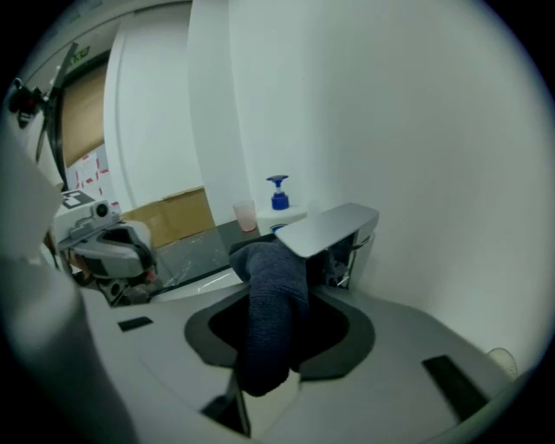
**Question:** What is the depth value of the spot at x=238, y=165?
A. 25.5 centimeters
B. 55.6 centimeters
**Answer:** B. 55.6 centimeters

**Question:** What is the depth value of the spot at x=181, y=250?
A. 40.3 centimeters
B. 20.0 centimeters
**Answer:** A. 40.3 centimeters

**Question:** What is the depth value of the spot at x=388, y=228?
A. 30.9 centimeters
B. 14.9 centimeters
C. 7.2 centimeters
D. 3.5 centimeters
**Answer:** B. 14.9 centimeters

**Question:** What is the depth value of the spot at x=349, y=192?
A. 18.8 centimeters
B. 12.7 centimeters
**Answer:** A. 18.8 centimeters

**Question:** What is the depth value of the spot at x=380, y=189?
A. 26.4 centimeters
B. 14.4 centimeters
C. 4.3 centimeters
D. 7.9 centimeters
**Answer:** B. 14.4 centimeters

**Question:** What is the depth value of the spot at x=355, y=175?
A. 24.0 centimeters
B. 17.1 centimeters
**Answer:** B. 17.1 centimeters

